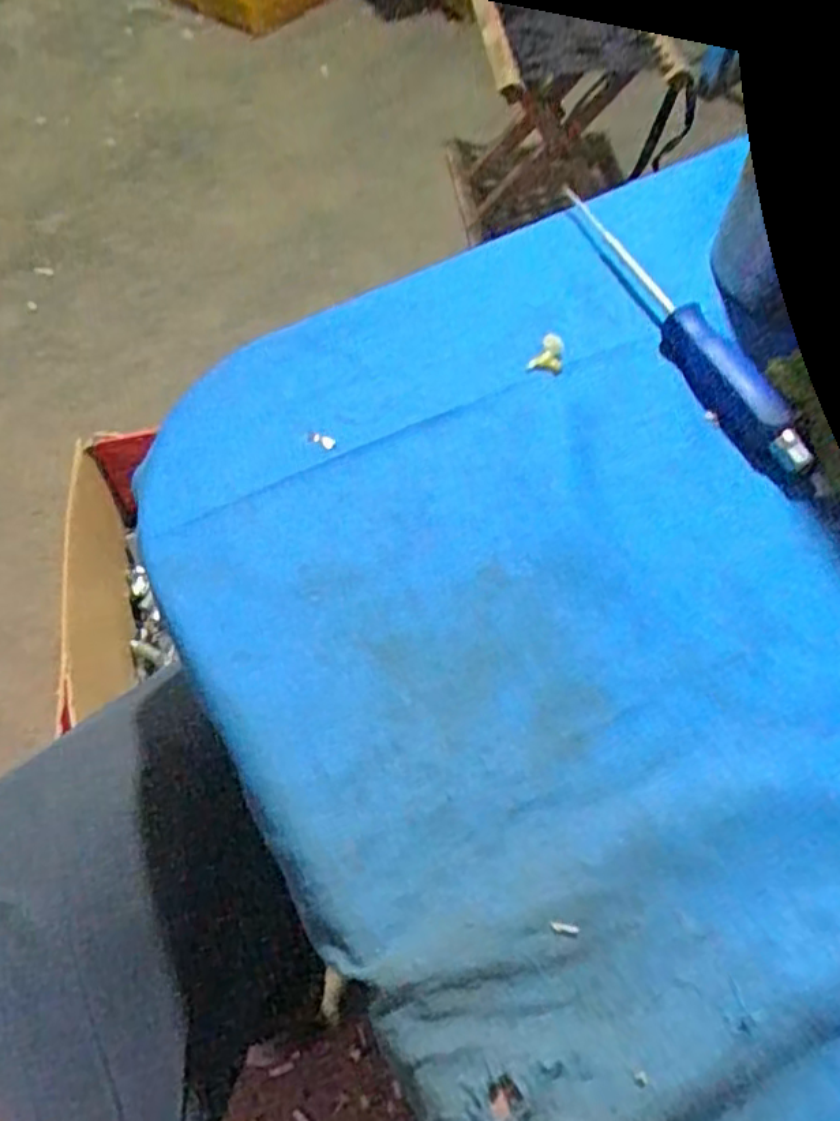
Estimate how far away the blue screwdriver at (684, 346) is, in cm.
37.4
